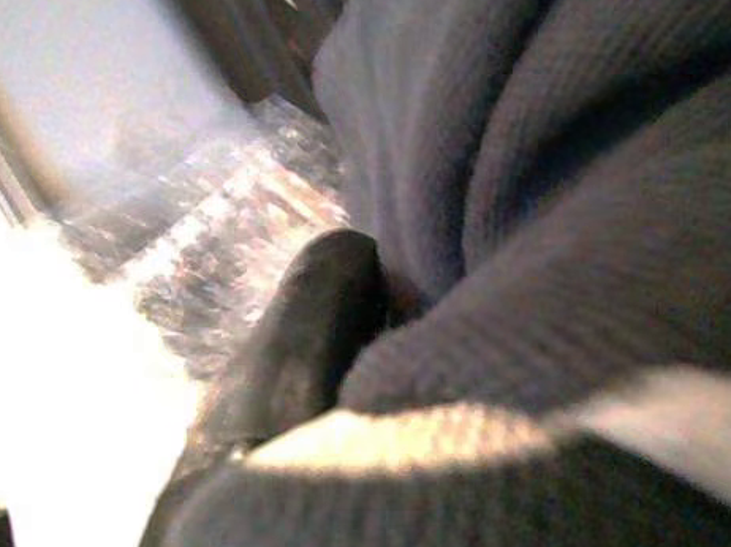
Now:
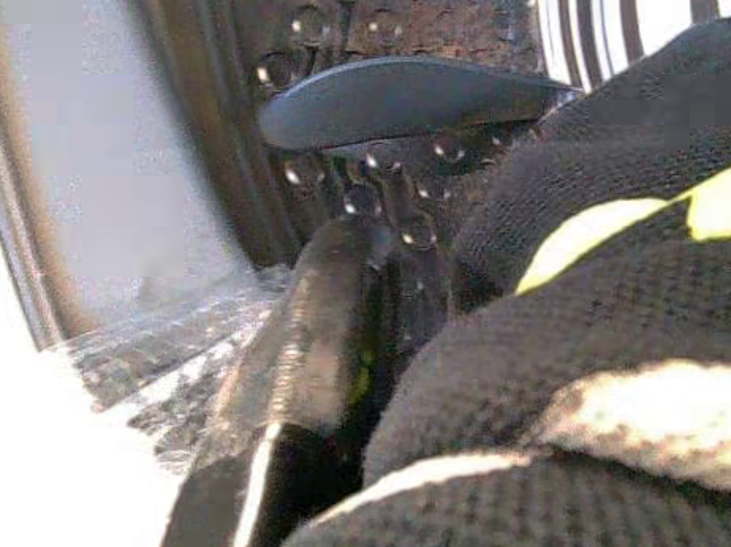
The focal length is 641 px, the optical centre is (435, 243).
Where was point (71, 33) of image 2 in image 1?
out of view
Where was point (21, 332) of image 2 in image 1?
out of view
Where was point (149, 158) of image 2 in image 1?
out of view
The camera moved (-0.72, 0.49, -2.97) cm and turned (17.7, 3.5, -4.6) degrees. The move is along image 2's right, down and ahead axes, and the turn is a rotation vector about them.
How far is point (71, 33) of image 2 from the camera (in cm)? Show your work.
In image 1: out of view, so can't triangulate
Estimated depth ≈ 22.0 cm
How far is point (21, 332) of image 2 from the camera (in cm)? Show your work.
In image 1: out of view, so can't triangulate
Estimated depth ≈ 19.3 cm
